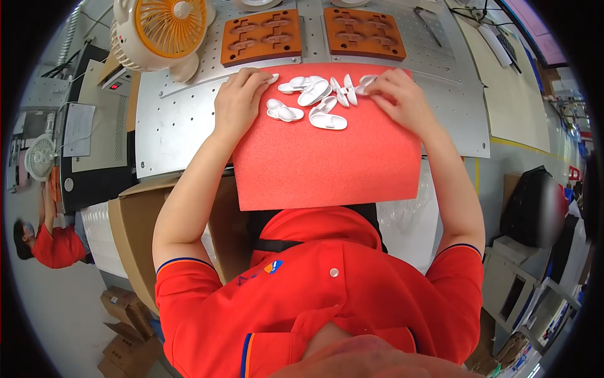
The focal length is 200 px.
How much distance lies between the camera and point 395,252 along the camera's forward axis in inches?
24.65

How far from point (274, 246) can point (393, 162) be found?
0.932 feet

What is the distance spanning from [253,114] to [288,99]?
0.066 metres

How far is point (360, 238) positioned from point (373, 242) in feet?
0.106

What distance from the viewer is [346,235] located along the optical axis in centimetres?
37.9

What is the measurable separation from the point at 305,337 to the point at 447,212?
0.956 ft

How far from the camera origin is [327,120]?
0.292 meters

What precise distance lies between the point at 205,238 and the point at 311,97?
0.405 m

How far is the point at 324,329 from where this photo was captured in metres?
0.180

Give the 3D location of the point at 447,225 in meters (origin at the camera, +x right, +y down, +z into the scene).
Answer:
(0.259, 0.045, 0.274)

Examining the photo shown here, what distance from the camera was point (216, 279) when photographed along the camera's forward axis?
25.2 cm

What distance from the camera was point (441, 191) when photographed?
0.269 metres

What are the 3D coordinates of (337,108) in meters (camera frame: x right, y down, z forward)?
(0.060, -0.154, 0.298)

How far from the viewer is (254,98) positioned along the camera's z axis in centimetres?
27.5

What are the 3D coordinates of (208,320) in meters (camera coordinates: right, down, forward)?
(-0.101, 0.130, 0.162)

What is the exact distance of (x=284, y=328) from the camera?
171mm

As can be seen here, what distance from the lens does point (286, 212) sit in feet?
1.465
